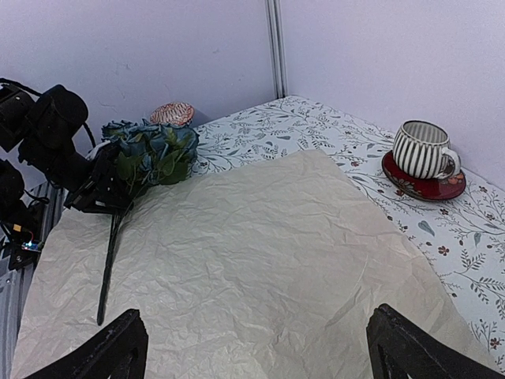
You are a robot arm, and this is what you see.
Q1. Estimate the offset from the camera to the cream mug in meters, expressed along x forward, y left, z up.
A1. 0.351, -0.257, 0.052

